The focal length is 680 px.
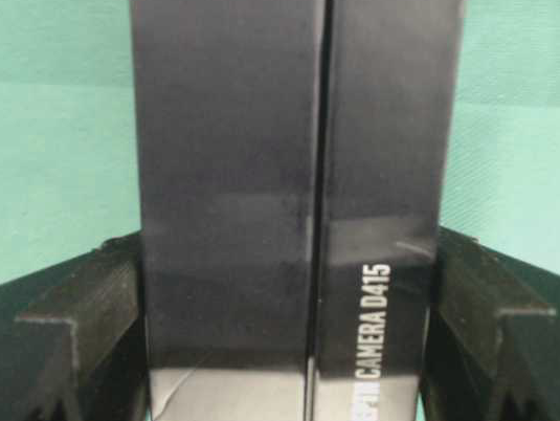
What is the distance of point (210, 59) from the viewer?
0.11 m

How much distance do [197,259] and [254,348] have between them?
0.066 ft

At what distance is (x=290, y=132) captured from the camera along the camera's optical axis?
113 millimetres

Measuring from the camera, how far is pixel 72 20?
20.3 cm

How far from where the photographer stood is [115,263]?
11.8 centimetres

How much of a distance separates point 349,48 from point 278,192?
26mm

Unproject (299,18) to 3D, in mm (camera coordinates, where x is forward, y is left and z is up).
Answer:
(108, -3, 30)

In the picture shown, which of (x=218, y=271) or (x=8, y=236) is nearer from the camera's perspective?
(x=218, y=271)

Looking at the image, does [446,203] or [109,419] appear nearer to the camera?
[109,419]

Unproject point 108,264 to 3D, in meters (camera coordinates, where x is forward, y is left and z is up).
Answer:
(0.117, 0.029, -0.009)

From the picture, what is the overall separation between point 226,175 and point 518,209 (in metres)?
0.13

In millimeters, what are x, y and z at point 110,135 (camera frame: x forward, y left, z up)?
(217, 54, 24)

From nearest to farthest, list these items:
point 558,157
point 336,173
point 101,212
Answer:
point 336,173
point 558,157
point 101,212

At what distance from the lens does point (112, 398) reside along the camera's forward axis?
0.13m

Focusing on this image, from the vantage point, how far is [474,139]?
0.664ft

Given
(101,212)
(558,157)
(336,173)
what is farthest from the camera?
(101,212)

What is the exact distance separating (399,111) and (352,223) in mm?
21

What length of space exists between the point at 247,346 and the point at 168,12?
2.35 inches

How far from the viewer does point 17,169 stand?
8.89 inches

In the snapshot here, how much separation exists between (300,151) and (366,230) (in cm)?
1.8

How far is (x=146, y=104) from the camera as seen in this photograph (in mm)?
112

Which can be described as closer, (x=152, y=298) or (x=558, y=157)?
(x=152, y=298)

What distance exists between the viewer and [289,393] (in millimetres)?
128
